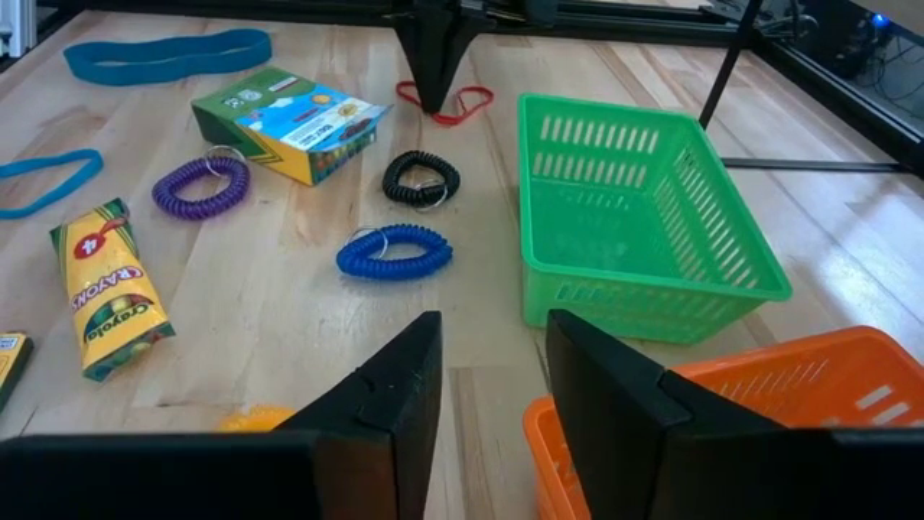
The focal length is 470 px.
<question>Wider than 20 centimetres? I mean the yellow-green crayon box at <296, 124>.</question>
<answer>no</answer>
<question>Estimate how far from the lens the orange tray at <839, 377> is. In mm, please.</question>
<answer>188 millimetres</answer>
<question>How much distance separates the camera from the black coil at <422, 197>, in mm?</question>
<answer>289 millimetres</answer>
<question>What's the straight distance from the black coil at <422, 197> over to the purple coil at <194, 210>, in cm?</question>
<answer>12.9 centimetres</answer>
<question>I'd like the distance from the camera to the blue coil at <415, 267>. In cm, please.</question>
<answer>24.7 centimetres</answer>
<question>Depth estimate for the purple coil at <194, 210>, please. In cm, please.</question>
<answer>26.4 centimetres</answer>
